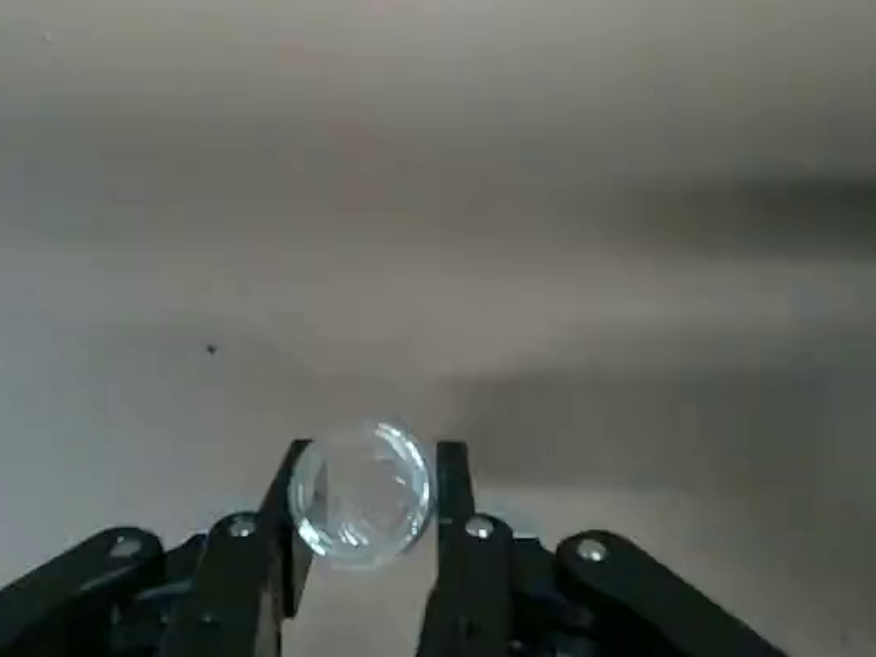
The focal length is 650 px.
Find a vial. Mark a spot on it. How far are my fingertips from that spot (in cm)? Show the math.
Where the fingertips would meet: pixel (380, 475), depth ≈ 15.6 cm
Vial: pixel (362, 481), depth ≈ 13.6 cm
Forward = object depth - fingertip depth = 13.6 - 15.6 = -2.0 cm
Right of the fingertips ≈ -0.3 cm
Down from the fingertips ≈ -0.5 cm
Straight-line distance = sqrt(forward^2 + right^2 + down^2) = sqrt((-2.0)^2 + (-0.3)^2 + (-0.5)^2) = 2.1 cm
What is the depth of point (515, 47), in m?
0.266
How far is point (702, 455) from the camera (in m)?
0.222
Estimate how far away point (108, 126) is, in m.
0.239
